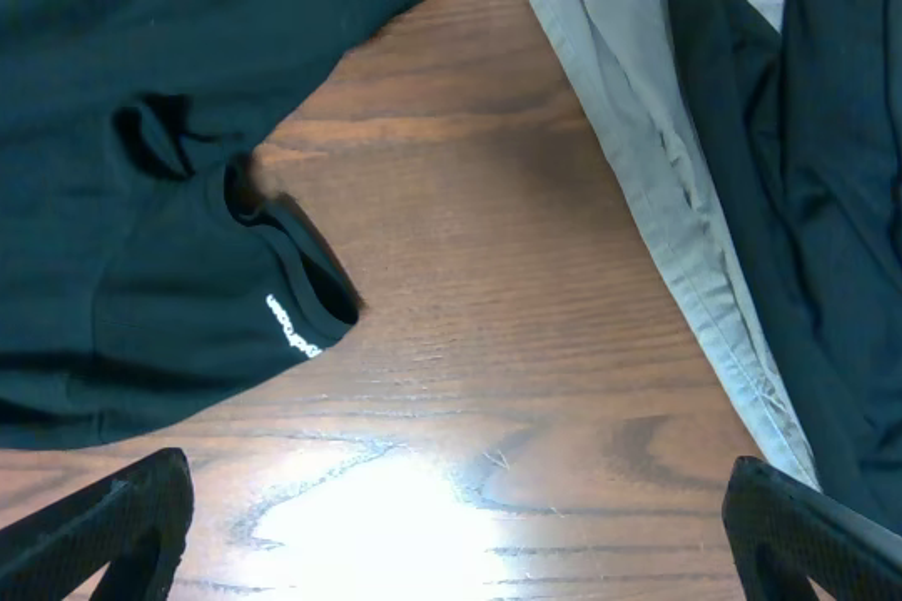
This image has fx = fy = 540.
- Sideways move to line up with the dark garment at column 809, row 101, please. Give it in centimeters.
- From here, 19.9 cm to the right.
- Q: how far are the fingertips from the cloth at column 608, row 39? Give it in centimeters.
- 31.3 cm in a straight line.
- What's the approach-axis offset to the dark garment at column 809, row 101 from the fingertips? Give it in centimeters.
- Roughly 25.5 cm.
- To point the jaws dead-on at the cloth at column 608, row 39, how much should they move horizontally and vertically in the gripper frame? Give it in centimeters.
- Move the gripper 8.9 cm to the right and 7.8 cm up.
